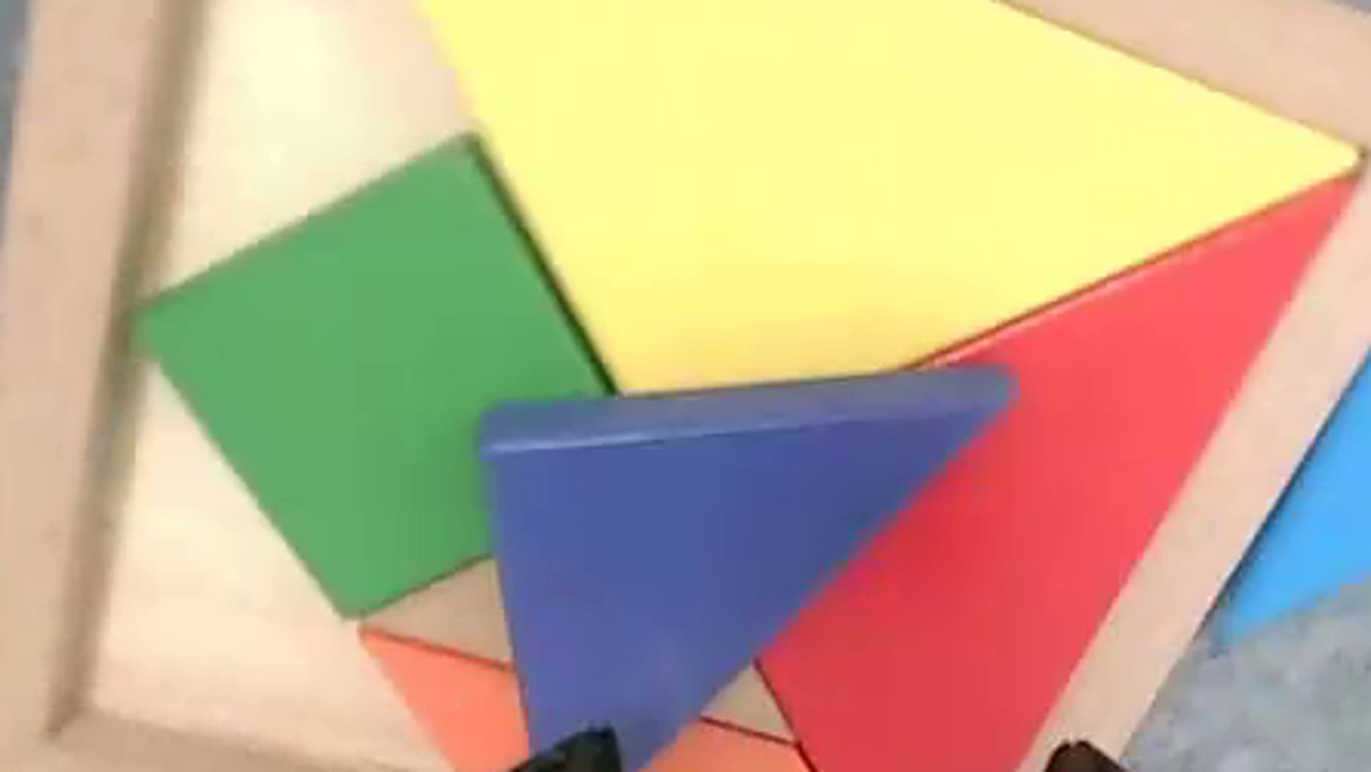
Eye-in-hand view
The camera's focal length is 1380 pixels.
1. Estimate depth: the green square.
About 5.3 inches
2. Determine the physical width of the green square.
About 1.4 inches
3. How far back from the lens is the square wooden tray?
About 5.1 inches
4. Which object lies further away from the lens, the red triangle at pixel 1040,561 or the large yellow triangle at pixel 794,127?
The red triangle
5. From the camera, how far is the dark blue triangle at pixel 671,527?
About 5.3 inches
